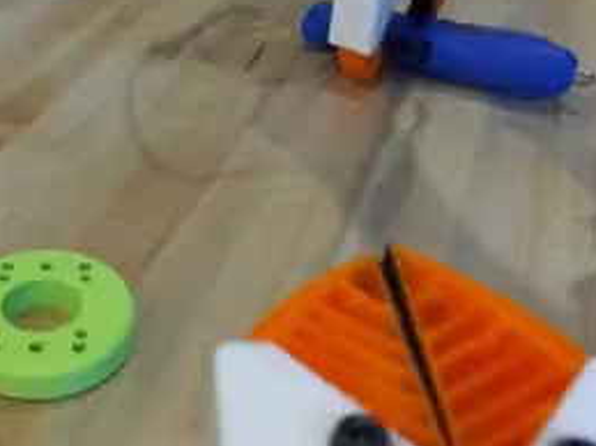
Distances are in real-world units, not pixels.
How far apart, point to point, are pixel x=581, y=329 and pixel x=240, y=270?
176 mm
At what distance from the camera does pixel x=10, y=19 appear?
683 mm
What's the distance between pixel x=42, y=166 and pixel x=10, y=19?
235 mm
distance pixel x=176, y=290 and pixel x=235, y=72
264 mm
